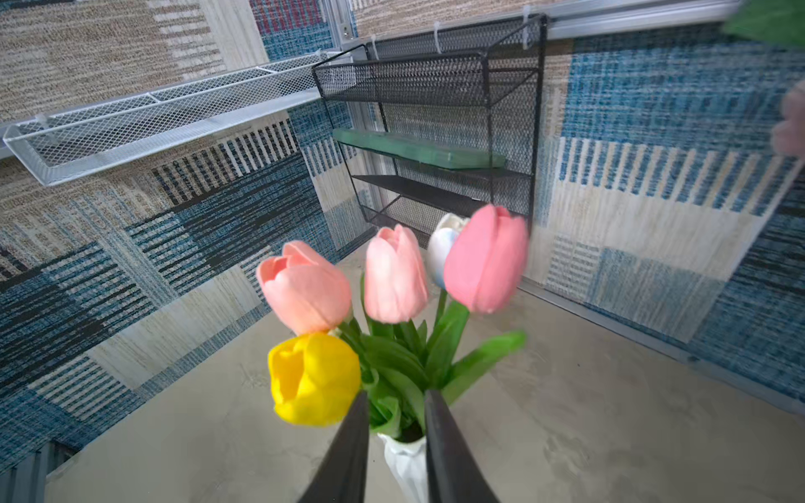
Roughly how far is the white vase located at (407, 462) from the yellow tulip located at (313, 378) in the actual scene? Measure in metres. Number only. 0.167
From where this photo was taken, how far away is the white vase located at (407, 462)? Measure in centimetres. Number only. 21.8
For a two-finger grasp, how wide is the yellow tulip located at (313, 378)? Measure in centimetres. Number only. 3.5
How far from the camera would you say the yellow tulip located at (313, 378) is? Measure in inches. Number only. 3.9
